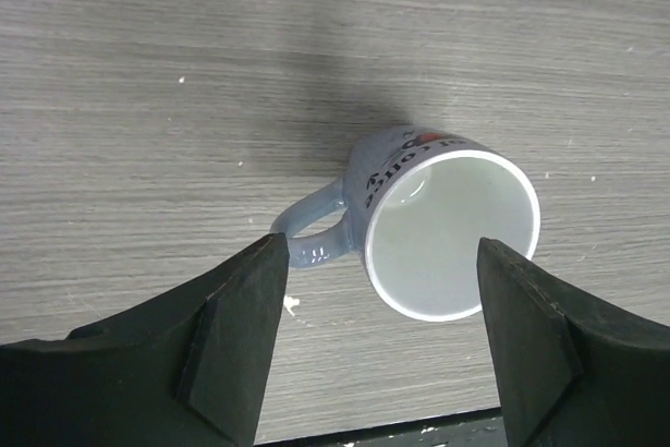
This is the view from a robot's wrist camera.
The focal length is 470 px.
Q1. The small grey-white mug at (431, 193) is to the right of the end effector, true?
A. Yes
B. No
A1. A

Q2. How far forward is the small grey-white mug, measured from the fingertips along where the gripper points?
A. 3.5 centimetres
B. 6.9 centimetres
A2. B

